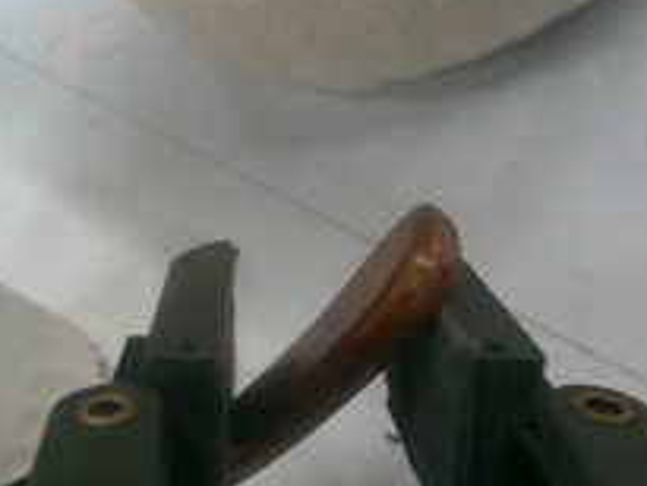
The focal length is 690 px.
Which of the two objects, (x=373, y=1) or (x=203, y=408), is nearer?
(x=203, y=408)

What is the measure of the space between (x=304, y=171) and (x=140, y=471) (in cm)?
13.2

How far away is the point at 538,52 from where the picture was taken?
0.556 ft

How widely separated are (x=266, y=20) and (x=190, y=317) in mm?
83

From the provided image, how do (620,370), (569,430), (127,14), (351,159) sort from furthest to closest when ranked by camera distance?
(127,14) > (351,159) > (620,370) > (569,430)

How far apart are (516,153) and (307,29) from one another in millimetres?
54

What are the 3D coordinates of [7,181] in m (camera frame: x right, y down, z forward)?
(-0.120, -0.023, 0.250)

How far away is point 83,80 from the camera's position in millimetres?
255

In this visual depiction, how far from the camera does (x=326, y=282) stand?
0.548 ft

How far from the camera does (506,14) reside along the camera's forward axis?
0.144 meters

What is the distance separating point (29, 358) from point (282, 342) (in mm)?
60

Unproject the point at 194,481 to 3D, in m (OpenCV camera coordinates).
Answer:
(-0.015, 0.027, 0.075)

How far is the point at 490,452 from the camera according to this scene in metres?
0.076

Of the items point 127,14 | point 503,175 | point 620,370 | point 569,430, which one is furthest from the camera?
point 127,14

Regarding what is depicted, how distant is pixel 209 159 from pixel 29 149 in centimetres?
9.1

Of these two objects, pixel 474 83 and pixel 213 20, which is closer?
pixel 213 20

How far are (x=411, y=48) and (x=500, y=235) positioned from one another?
44 millimetres

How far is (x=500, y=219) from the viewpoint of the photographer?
0.508ft

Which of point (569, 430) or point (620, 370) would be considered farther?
point (620, 370)

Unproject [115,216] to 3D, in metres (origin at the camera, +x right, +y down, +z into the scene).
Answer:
(-0.067, -0.009, 0.214)

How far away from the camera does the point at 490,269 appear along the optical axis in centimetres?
15.1

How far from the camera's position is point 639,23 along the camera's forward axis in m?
0.161

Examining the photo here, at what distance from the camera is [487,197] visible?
0.158m
